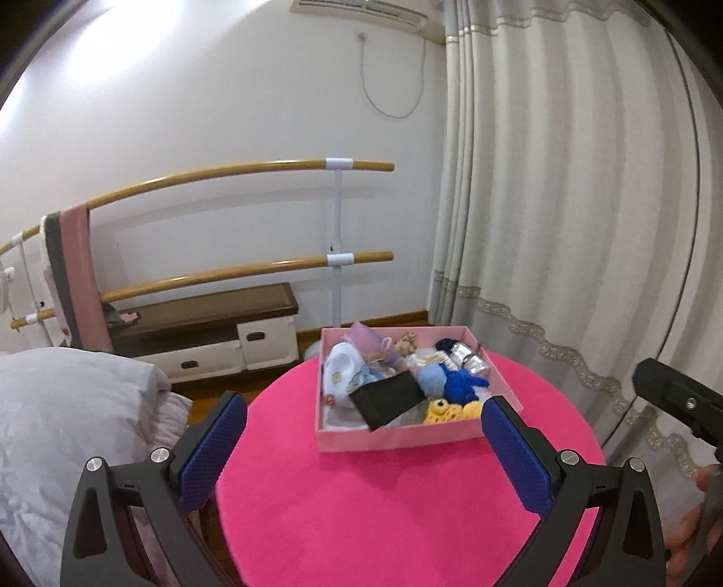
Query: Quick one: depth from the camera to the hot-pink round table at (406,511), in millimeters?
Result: 268 mm
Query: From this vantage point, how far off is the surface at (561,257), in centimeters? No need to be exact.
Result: 102 cm
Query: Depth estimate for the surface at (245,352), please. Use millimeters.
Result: 1442 mm
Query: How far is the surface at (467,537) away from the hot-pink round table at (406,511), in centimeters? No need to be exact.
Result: 8 cm
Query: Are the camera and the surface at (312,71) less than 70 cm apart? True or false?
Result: false
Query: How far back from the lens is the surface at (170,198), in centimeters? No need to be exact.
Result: 122 cm
